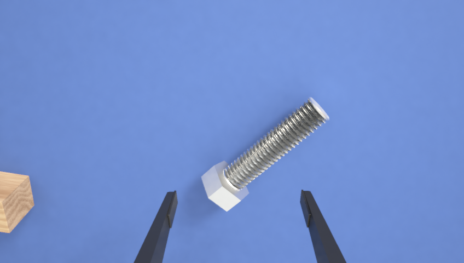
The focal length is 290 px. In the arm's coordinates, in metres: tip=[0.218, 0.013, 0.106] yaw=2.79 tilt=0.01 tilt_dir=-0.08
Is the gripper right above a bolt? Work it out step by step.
Bolt: at (261, 155)
Spot straight below the gripper: (238, 145)
Error right in the picture ≈ 0.015 m
Error up in the picture ≈ 0.005 m (measured parallel to the ground, though from here the point appears below the landing spot)
Picture right, in the arm's axes = (cos(yaw), sin(yaw)) = (cos(2.79), sin(2.79)) = (-0.939, 0.344)
Picture up, in the arm's axes = (-sin(yaw), cos(yaw)) = (-0.344, -0.939)
Move = error right × picture right + error up × picture up = 0.015 × (-0.939, 0.344) + 0.005 × (-0.344, -0.939) = (-0.016, 0.000) m
Target = tip + move = (0.218, 0.013) + (-0.016, 0.000) = (0.202, 0.013) m
Length of the move = √((-0.016)² + 0.000²) = 0.016 m
Lined up (within 0.02 m)? 0.016 < 0.02, so yes
